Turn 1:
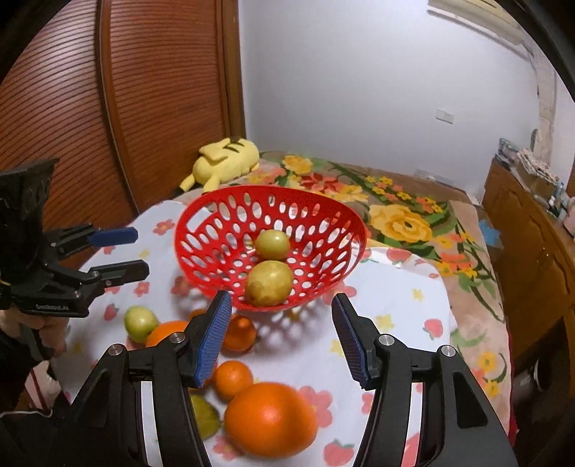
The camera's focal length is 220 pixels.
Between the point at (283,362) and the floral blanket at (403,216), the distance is 0.909 m.
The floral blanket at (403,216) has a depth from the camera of 0.910 m.
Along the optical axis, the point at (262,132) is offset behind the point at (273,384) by 1.992 m.
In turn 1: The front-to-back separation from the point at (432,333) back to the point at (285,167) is 1.014 m.
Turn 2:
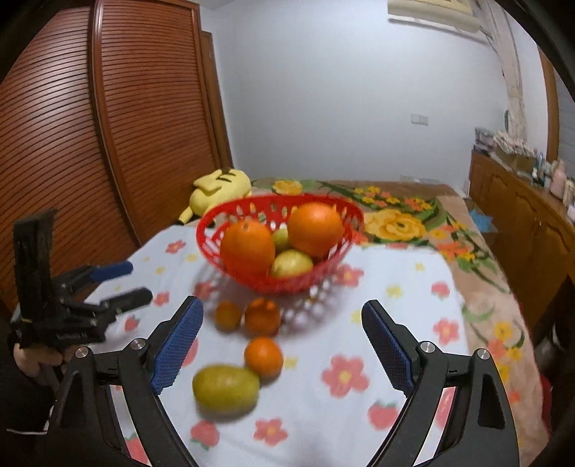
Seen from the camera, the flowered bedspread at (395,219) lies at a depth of 0.960 m.
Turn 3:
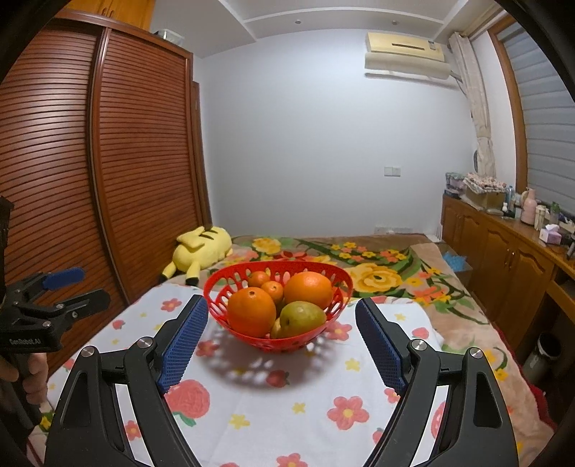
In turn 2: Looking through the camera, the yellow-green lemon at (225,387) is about 0.164 m away.
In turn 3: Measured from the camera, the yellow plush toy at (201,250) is 1.098 m away.
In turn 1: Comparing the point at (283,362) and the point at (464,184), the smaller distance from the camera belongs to the point at (283,362).
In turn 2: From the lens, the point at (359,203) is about 1.141 m away.
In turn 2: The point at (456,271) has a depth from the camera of 0.610 m.
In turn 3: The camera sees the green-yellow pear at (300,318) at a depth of 0.271 m.
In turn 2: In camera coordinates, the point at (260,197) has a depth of 0.415 m.
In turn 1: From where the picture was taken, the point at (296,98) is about 1.782 m away.
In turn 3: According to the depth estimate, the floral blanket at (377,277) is 1.009 m from the camera.
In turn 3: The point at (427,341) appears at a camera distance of 0.298 m.
